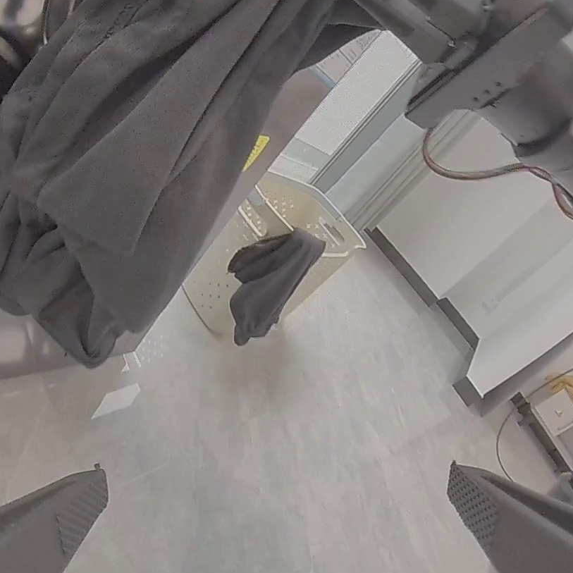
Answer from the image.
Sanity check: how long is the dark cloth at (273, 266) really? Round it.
0.22 meters.

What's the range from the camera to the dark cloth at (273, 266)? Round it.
0.72 meters.

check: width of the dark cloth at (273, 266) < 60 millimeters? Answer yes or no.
No.

